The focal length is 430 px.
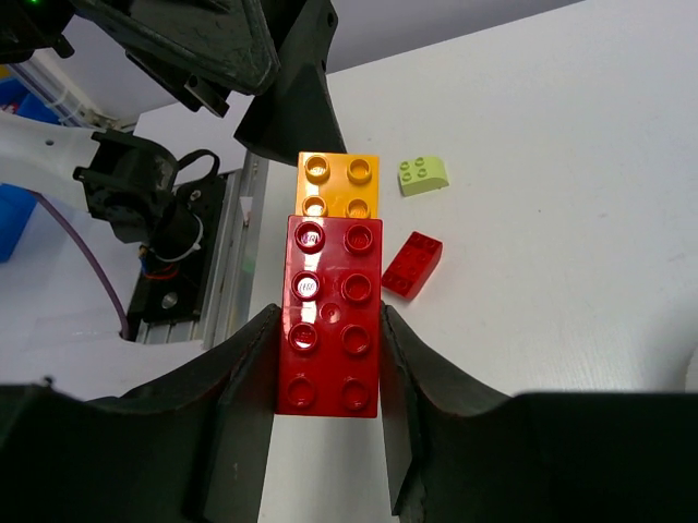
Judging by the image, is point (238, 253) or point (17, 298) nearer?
point (238, 253)

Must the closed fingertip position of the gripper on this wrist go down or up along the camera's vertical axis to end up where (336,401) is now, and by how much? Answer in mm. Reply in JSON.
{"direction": "down", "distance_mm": 26}

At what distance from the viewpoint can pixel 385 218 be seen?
0.45 metres

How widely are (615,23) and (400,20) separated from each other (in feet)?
0.87

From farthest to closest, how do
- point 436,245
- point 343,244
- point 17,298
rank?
point 17,298 → point 436,245 → point 343,244

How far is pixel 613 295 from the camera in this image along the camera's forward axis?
1.110 ft

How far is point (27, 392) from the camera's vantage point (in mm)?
35

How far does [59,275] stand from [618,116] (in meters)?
0.69

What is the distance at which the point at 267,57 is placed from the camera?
0.491 feet

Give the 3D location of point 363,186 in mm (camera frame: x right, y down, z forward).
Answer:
(5, -31, 162)

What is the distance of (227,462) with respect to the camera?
0.254 ft

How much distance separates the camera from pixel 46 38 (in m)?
0.25

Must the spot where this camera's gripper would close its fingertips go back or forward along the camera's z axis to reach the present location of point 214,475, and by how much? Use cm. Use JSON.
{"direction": "back", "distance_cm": 7.9}

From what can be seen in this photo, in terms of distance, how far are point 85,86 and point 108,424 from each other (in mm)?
813

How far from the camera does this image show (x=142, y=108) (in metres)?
0.72

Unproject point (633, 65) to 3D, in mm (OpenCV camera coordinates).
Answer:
(303, -216, 451)

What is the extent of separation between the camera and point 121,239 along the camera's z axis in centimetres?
43.7

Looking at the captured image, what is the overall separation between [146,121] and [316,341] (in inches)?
27.69

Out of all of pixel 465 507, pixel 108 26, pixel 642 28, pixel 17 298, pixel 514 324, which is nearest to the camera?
pixel 465 507

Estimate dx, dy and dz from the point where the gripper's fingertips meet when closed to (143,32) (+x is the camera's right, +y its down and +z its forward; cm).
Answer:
(-7.0, -10.4, 0.8)

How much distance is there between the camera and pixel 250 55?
15.1cm

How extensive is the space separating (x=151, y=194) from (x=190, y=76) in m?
0.21

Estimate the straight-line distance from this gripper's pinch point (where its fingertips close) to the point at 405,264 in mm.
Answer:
248

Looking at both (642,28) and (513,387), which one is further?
(642,28)

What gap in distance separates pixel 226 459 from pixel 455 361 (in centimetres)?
29.8

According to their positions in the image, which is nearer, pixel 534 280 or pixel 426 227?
pixel 534 280

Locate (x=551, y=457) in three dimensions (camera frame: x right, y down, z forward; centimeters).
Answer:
(1.5, 1.4, 3.2)
